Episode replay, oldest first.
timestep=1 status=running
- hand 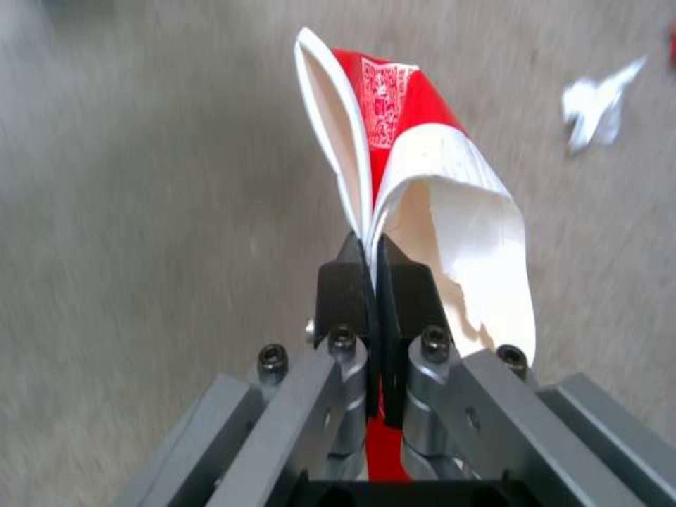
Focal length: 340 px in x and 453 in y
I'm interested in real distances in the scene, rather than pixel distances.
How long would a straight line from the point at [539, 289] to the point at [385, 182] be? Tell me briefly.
Estimated: 0.234 meters.
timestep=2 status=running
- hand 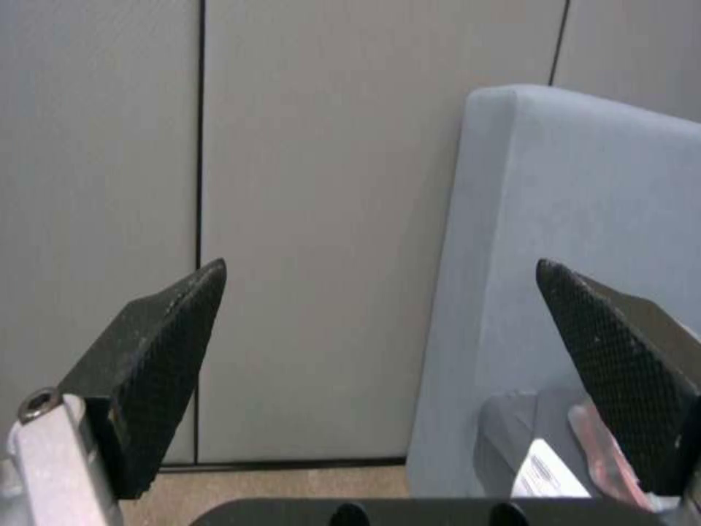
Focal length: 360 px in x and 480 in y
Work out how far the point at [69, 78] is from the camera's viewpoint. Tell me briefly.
Roughly 0.466 meters.
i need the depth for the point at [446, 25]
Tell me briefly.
About 0.538 meters from the camera.
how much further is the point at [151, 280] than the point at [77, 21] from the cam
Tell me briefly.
0.117 meters more distance.
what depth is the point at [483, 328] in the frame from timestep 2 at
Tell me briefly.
Around 0.497 meters.
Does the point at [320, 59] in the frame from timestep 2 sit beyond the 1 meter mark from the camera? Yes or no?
No.
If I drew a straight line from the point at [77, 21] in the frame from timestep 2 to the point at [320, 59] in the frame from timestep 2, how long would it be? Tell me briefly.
Straight line: 0.313 meters.
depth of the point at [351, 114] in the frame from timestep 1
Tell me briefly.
0.140 meters or so.
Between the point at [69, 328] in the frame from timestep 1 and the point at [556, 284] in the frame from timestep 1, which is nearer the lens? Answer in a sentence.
It looks like the point at [69, 328] in the frame from timestep 1 is nearer.
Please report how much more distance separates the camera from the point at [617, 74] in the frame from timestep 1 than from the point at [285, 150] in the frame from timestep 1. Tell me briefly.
About 0.075 meters.
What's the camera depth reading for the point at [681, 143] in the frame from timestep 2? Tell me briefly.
0.496 meters from the camera.
